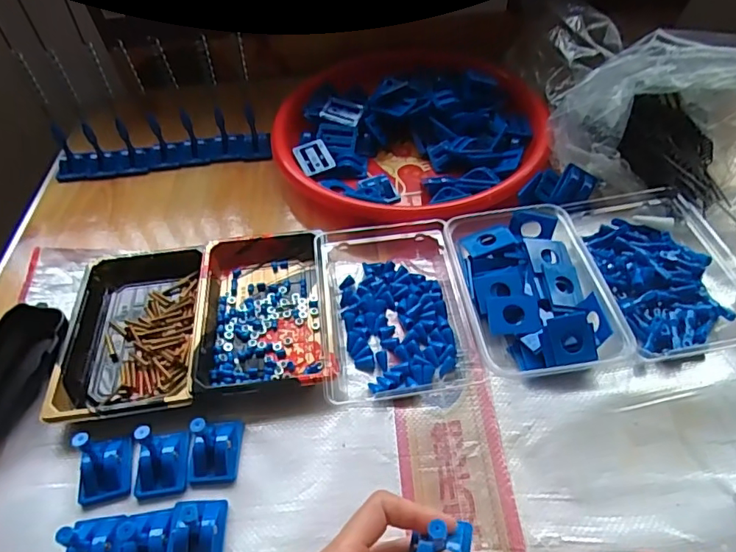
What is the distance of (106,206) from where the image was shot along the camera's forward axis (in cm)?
59.0

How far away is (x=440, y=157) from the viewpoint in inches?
22.60

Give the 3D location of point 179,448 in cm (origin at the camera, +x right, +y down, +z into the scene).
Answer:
(-13.3, 12.3, 38.0)

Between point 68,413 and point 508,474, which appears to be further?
point 68,413

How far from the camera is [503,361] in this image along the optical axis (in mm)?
416

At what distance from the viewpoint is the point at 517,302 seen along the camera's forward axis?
424mm

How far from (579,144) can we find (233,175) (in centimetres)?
38.0

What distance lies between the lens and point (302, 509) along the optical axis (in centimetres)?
35.6

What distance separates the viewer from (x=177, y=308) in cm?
47.4

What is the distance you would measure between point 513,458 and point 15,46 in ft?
1.95

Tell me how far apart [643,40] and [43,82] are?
24.25 inches

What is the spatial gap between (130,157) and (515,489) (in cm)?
54.0

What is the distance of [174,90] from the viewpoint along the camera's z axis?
58.5cm

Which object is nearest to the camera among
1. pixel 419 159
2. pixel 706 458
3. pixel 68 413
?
pixel 706 458

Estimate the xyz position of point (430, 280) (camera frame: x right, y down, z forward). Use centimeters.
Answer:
(5.6, 0.4, 47.3)

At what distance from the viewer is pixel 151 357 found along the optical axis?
440mm

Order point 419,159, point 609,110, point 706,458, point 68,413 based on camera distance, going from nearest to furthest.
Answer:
point 706,458 < point 68,413 < point 609,110 < point 419,159

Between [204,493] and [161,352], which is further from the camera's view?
[161,352]

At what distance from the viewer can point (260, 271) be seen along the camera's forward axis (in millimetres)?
499

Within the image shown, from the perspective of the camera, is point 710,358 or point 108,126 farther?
point 108,126

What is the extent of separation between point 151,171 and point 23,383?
11.08 inches

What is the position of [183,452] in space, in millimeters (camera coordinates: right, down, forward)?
(-130, 125, 379)

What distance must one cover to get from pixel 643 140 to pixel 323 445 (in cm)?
43.3
